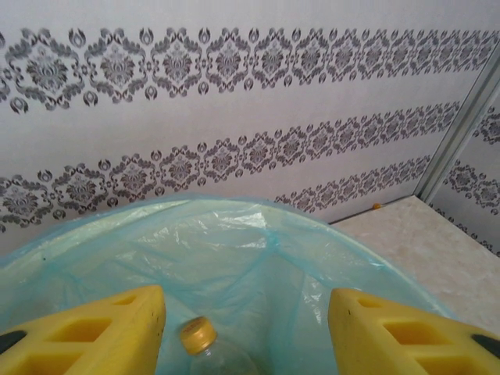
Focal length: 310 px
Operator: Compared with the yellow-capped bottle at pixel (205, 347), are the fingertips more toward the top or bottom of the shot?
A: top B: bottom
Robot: A
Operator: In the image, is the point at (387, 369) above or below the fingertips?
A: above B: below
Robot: B
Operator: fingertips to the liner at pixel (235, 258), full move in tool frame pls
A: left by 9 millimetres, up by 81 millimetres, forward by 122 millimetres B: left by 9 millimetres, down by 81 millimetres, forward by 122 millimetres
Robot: B
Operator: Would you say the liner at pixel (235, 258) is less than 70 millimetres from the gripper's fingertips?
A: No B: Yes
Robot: A
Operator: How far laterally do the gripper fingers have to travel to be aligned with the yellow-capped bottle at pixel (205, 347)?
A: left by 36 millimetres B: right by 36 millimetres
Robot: A
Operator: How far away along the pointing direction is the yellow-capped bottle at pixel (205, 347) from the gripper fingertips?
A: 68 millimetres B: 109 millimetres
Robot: B
